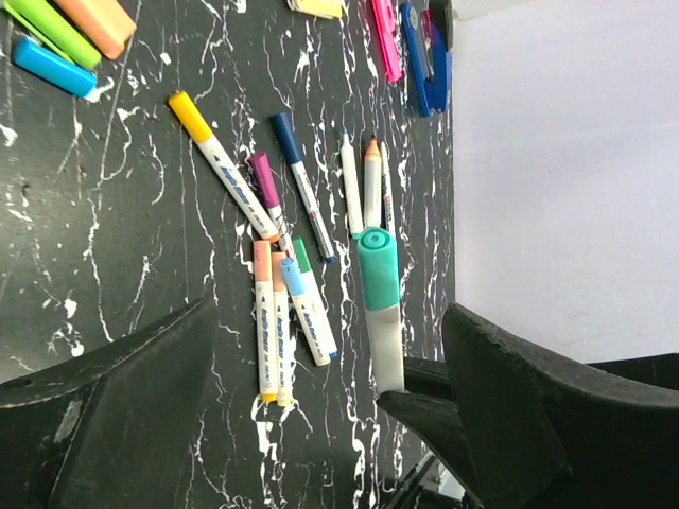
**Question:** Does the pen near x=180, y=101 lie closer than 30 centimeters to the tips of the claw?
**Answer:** Yep

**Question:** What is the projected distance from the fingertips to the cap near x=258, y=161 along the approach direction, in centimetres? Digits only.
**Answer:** 16

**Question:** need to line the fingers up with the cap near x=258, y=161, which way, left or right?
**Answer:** left

